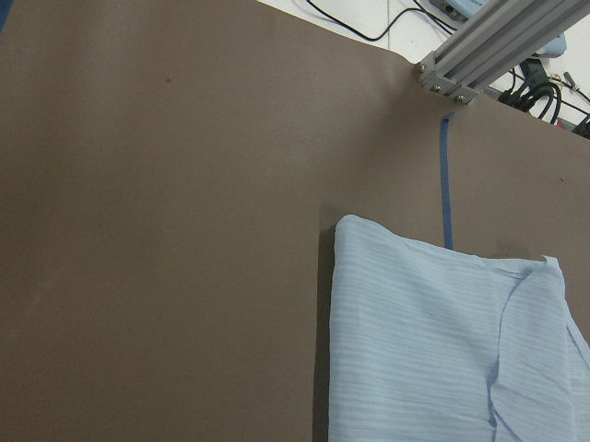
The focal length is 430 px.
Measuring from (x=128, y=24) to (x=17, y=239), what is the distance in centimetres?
18.8

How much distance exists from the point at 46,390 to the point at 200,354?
3.55 inches

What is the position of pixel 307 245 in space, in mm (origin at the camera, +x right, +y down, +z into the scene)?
(10, 18, 347)

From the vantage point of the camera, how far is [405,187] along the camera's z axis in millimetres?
408

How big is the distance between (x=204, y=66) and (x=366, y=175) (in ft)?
0.555

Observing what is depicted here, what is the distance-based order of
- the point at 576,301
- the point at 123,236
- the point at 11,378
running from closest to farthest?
the point at 11,378
the point at 123,236
the point at 576,301

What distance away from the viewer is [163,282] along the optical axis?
0.291 meters

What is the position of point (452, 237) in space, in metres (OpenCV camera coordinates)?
(0.152, 0.013, 0.416)

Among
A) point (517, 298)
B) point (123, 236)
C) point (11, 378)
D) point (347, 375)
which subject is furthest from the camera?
point (517, 298)

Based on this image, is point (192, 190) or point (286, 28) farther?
point (286, 28)

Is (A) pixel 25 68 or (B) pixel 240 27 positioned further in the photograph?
(B) pixel 240 27

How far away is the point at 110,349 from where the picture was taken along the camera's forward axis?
266 mm

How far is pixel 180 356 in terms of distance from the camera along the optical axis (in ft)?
0.923

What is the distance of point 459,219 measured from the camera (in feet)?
1.398

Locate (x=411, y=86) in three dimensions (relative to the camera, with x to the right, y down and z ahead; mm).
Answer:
(123, -145, 453)

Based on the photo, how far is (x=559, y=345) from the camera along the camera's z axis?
408mm

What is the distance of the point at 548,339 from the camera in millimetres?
411

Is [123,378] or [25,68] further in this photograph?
[25,68]

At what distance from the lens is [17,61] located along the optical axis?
0.295 m

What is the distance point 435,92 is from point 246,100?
0.717ft

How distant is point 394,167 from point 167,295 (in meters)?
0.240

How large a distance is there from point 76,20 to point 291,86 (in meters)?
0.177

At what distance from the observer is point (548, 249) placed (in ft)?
1.537
